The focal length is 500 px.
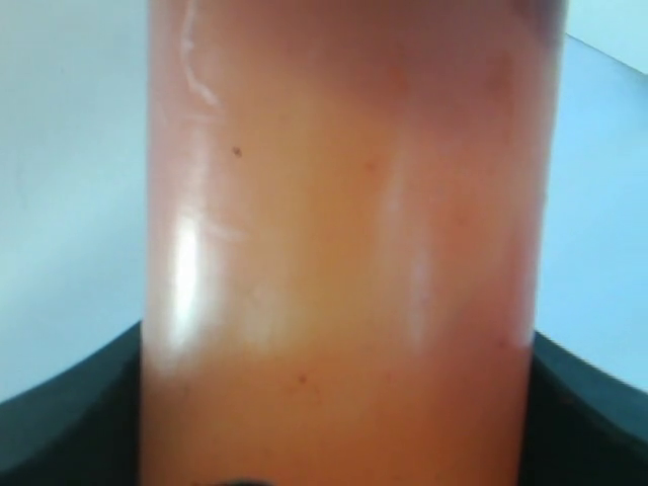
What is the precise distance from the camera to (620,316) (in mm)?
318

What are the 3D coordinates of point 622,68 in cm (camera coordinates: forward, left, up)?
(32.8, -19.5, 9.9)

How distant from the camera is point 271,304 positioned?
72 mm

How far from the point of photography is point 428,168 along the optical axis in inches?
2.82

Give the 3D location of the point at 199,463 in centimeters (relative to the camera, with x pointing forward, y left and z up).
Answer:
(7.8, 1.9, -3.8)

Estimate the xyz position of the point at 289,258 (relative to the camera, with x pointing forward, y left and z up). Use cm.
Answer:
(7.1, 0.5, -0.5)

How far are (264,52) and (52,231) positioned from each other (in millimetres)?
303

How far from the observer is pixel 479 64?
0.072 m

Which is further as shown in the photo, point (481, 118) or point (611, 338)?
point (611, 338)

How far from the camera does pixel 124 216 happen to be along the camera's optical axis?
1.076ft

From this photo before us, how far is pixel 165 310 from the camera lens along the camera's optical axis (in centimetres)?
8.0

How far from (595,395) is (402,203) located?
0.044 meters

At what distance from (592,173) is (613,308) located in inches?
3.40

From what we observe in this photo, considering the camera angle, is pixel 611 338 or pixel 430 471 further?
pixel 611 338

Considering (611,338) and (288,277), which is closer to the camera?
(288,277)

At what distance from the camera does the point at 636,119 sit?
12.63 inches

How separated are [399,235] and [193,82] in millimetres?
37

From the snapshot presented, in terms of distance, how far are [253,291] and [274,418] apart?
0.063ft

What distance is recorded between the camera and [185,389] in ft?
0.258

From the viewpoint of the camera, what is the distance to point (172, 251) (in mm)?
78
